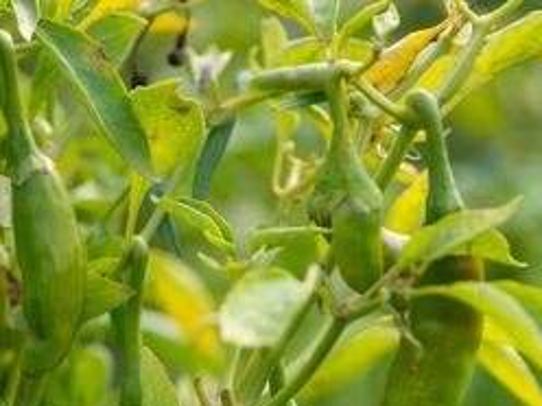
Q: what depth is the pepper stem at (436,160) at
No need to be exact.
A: 616 millimeters
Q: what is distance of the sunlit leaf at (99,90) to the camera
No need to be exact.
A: 639 millimeters
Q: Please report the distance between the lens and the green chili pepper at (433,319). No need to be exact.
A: 608 millimeters
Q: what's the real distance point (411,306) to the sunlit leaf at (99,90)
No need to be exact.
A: 88 millimeters
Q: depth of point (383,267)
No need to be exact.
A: 607 millimeters
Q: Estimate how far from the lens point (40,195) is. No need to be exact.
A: 622 millimeters
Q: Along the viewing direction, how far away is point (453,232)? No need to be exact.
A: 593 millimeters
